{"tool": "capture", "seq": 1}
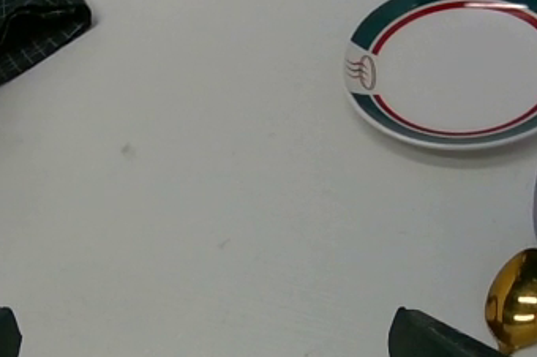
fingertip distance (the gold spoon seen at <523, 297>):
326 millimeters
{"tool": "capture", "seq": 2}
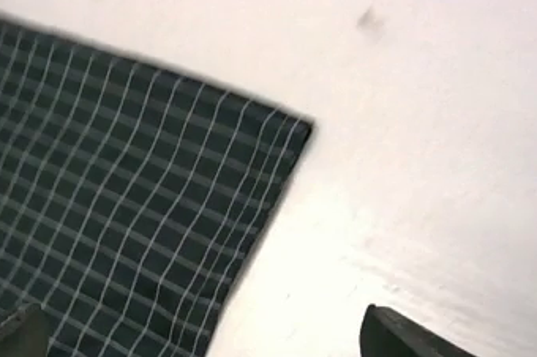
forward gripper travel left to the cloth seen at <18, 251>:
171 millimeters
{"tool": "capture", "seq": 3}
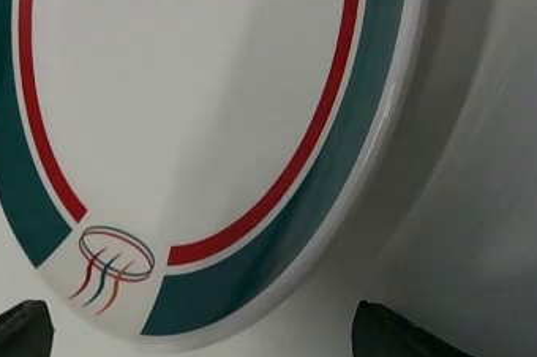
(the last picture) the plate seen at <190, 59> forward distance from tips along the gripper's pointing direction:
88 millimeters
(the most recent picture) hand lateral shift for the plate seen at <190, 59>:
4 millimeters left
